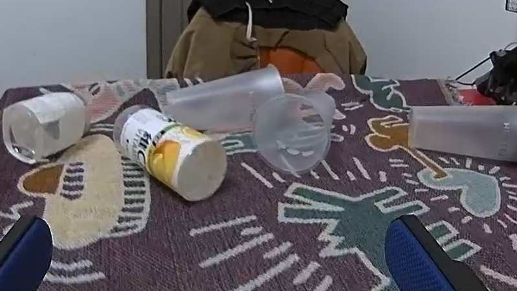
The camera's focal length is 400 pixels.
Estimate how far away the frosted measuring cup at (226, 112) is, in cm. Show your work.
Real span ≈ 6.9 cm
Endpoints: (219, 79), (231, 130)
Span in pixels = √((231 − 219)² + (130 − 79)²) = 52 px
Depth = focal length × real span / span in pixels = 400 × 6.9 / 52 = 53.1 cm
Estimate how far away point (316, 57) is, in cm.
120.6
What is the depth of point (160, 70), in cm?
188.8
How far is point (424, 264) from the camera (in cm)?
8.3
